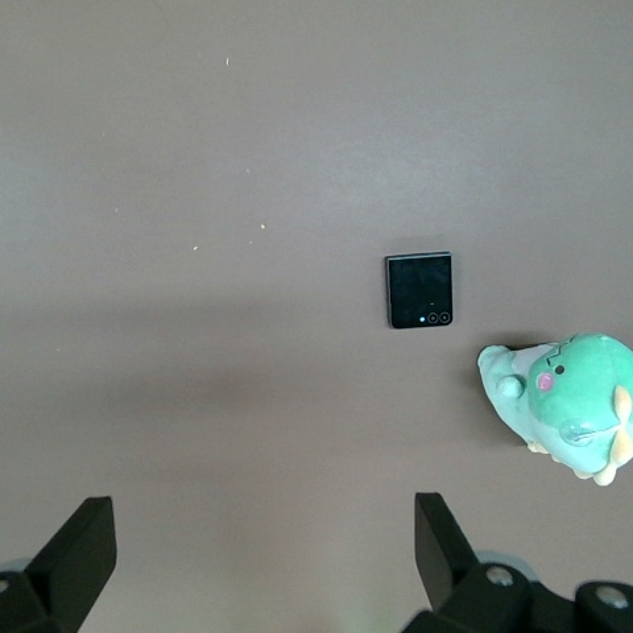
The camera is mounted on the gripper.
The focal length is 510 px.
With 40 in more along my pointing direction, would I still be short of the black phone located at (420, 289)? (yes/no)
No.
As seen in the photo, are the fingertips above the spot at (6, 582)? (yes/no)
Yes.
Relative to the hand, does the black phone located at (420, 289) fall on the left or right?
right
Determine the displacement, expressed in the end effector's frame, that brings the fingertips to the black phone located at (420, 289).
Right: 6.0 in, then up: 1.7 in, then forward: 16.5 in.
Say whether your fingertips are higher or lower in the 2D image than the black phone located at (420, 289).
Lower.
